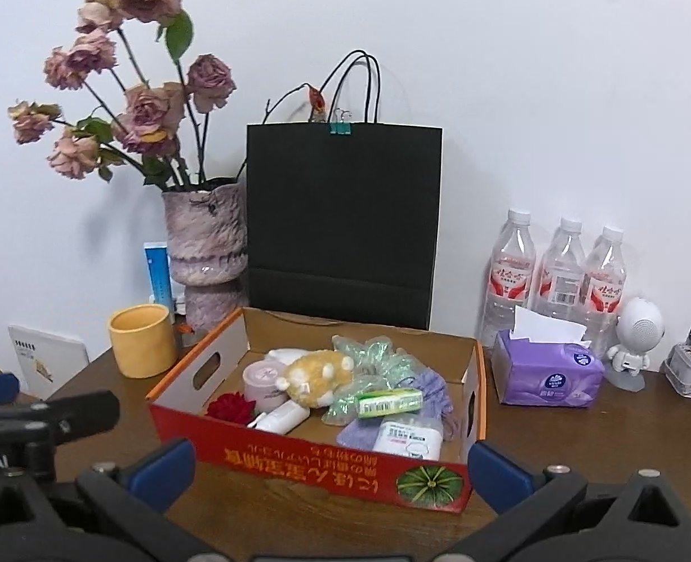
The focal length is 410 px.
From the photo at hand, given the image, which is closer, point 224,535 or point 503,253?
point 224,535

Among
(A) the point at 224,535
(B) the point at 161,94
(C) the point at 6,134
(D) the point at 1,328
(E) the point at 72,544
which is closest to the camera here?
(E) the point at 72,544

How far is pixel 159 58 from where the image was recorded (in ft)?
2.054

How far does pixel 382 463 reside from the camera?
1.070 ft

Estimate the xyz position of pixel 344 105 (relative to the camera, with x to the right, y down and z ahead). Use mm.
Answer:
(0, -264, 588)

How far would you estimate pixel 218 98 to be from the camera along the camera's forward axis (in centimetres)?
47.0

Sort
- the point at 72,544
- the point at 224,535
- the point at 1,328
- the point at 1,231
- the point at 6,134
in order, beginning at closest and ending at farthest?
the point at 72,544 → the point at 224,535 → the point at 6,134 → the point at 1,231 → the point at 1,328

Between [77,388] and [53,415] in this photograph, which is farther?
[77,388]

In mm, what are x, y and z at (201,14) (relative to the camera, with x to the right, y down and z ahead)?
(-233, -464, 580)

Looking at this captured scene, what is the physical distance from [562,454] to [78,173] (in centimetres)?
69.9

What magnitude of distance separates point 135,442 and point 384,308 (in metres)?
0.353

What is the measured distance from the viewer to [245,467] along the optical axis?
0.378 metres

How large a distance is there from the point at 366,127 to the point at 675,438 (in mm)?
578

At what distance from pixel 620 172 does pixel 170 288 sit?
2.449 feet

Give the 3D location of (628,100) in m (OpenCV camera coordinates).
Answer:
(0.406, -0.279, 0.466)

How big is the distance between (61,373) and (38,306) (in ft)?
0.696

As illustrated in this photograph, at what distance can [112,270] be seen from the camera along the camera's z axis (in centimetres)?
81.8

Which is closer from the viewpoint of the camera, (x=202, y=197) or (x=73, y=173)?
(x=73, y=173)

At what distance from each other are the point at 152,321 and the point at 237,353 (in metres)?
0.150

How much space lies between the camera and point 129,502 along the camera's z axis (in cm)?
6.4

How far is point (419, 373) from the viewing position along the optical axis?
0.500 metres

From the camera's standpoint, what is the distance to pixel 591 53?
461mm

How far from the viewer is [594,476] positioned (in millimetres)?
368
